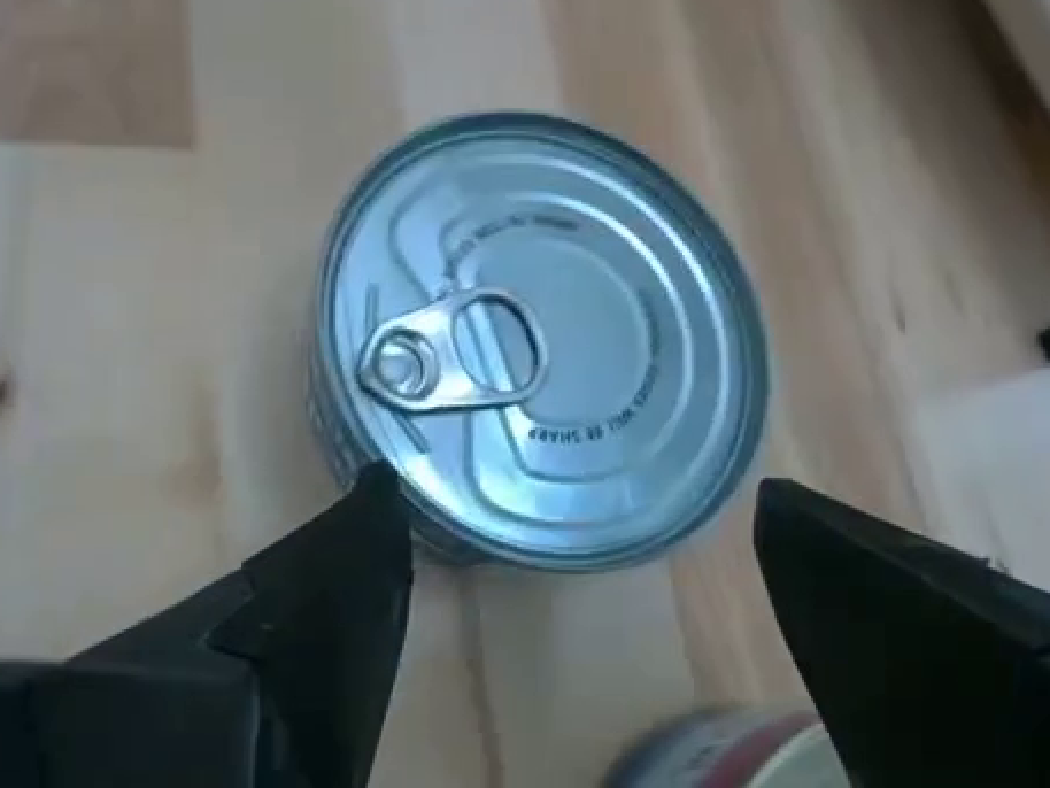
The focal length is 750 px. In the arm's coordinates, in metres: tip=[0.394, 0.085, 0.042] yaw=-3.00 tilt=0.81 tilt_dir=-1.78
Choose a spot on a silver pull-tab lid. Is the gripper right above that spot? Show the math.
Silver pull-tab lid: at (538, 375)
Going straight down, the gripper lands at: (572, 519)
Offset right in the picture: about -0.007 m
Offset up in the picture: about 0.022 m
Picture right, in the arm's axes = (cos(yaw), sin(yaw)) = (cos(-3.00), sin(-3.00)) = (-0.990, -0.141)
Picture up, in the arm's axes = (-sin(yaw), cos(yaw)) = (0.141, -0.990)
Move = offset right * picture right + offset up * picture up = -0.007 * (-0.990, -0.141) + 0.022 * (0.141, -0.990) = (0.010, -0.021) m
Goal = tip + move = (0.394, 0.085) + (0.010, -0.021) = (0.404, 0.064) m
Length of the move = sqrt(0.010^2 + (-0.021)^2) = 0.023 m
Lined up (within 0.02 m)? 0.023 >= 0.02, so no
